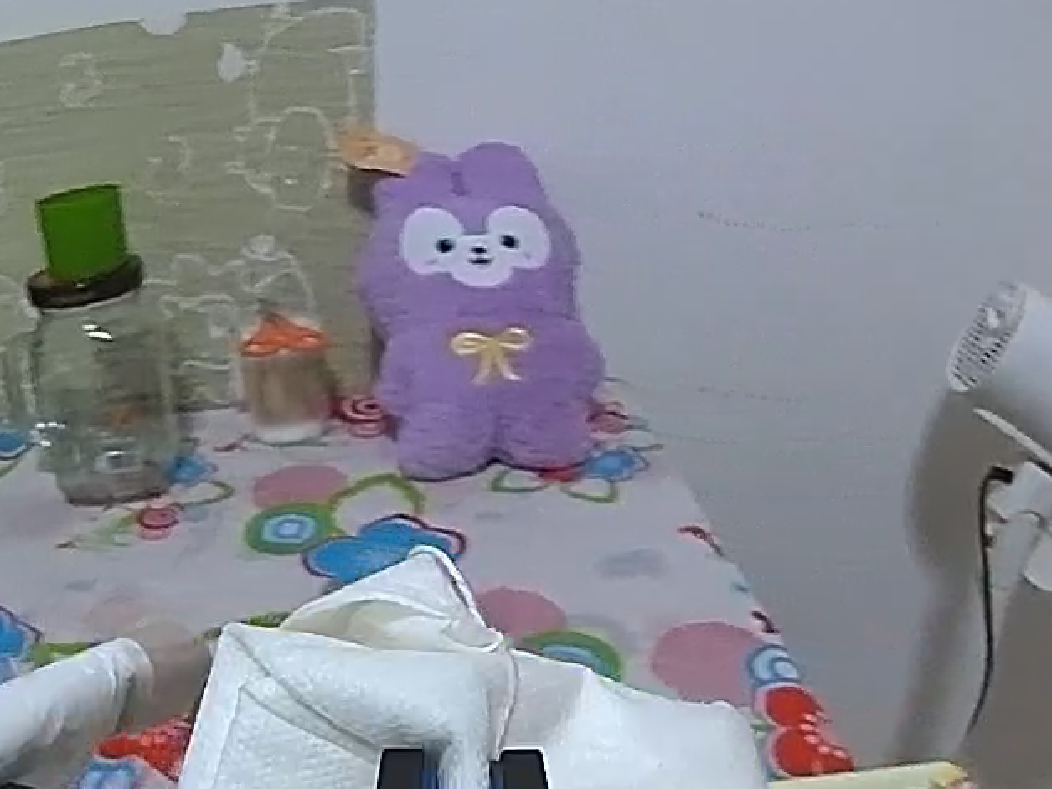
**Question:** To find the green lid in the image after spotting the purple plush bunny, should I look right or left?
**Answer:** Left

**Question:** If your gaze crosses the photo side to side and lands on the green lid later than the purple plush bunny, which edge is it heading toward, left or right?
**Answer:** Left

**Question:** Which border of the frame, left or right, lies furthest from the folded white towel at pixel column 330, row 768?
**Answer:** Right

